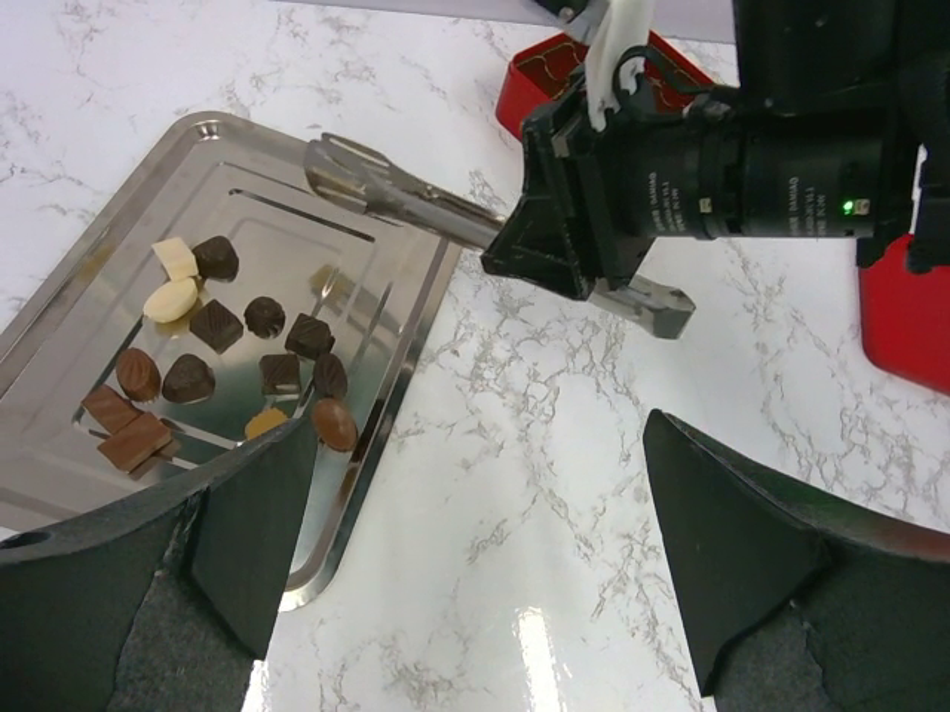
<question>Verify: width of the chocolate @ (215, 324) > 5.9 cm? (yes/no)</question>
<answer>No.</answer>
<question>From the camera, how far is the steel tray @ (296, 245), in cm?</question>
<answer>Approx. 46.4 cm.</answer>
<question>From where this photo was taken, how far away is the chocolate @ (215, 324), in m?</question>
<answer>Approx. 0.403 m.</answer>
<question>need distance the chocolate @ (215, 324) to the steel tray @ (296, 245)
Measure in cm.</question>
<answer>Approx. 9.7 cm.</answer>
